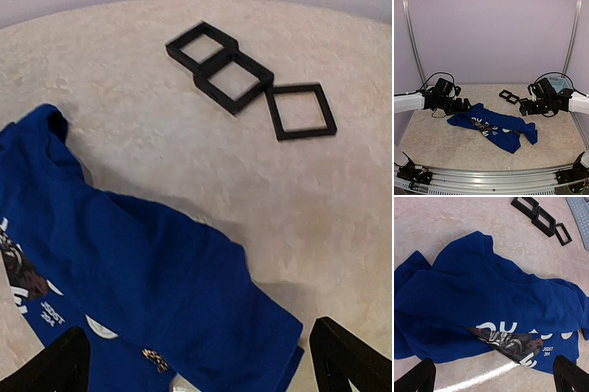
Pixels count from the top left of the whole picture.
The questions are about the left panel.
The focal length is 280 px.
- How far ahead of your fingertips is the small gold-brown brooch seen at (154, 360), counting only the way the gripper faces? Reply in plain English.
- I'd say 68 millimetres.
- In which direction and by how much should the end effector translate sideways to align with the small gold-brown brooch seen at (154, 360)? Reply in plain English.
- My estimate is 34 millimetres to the left.
